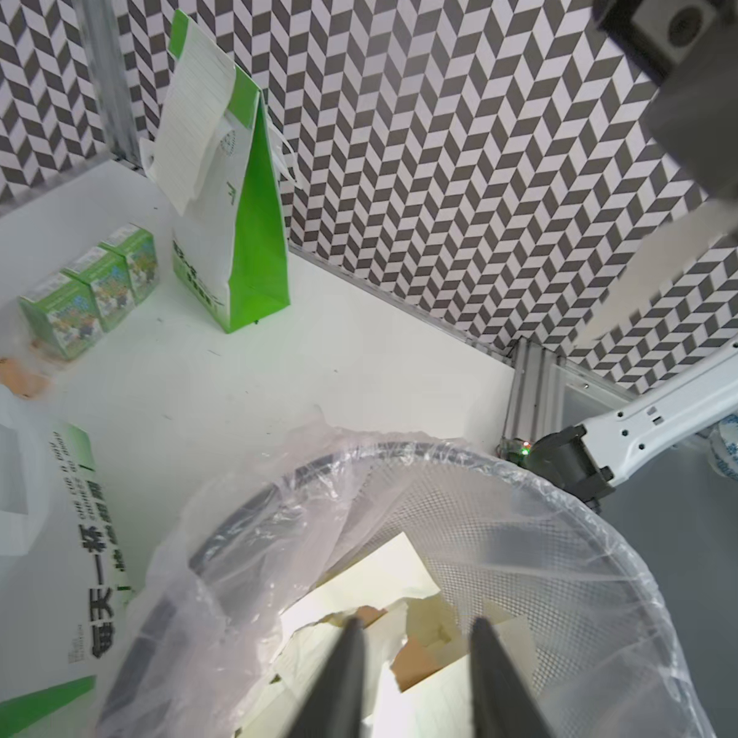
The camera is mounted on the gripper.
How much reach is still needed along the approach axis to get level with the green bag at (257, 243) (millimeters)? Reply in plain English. About 417 millimetres.
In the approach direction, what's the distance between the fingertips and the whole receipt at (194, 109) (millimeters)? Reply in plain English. The whole receipt at (194, 109) is 382 millimetres ahead.
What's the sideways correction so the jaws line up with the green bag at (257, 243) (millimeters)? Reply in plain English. 156 millimetres left.
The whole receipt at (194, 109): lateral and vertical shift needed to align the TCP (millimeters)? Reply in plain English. I'd say 186 millimetres left and 136 millimetres up.
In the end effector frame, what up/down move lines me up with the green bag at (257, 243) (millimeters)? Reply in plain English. That's 22 millimetres up, gripper frame.
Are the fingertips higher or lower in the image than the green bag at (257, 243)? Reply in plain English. In the image, the fingertips appear lower than the green bag at (257, 243).
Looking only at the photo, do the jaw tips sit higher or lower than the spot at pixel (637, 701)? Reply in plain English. The jaw tips are higher in the photo.
